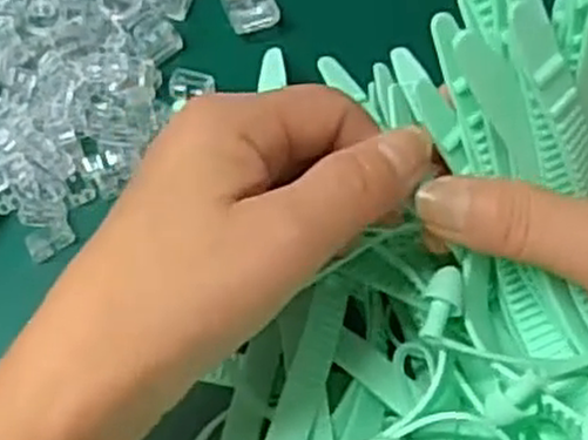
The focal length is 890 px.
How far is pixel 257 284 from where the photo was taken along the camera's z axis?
0.217 m

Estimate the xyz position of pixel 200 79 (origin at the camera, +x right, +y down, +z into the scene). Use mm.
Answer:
(-37, -56, 351)

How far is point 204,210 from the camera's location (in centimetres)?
21.7

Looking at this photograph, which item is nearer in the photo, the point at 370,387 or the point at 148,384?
the point at 148,384

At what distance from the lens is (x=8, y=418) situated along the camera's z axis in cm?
21.1

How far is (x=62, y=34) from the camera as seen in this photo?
35.5 cm

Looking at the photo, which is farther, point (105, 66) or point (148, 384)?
point (105, 66)

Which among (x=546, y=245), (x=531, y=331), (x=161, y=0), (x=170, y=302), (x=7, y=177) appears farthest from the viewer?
(x=161, y=0)

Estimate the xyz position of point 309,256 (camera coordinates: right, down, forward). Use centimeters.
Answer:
(0.4, 0.9, 22.4)

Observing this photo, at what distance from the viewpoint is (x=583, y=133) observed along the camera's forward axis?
0.238 metres

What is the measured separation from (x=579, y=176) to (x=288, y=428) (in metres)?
0.113

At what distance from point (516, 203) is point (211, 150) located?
0.268 ft

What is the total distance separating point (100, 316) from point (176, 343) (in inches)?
0.79

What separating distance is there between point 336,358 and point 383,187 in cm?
7.0

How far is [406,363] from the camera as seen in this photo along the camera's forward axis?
0.931 ft

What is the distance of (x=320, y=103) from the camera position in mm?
247

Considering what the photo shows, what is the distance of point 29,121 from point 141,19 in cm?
6.4

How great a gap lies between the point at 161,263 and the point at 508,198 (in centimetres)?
9.4

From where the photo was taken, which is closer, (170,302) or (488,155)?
(170,302)

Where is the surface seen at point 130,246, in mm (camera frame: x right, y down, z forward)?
(-40, 7, 219)

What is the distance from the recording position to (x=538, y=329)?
274 mm

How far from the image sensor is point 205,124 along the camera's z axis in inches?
9.11

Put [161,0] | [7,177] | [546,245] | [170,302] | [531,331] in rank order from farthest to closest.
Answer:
1. [161,0]
2. [7,177]
3. [531,331]
4. [546,245]
5. [170,302]
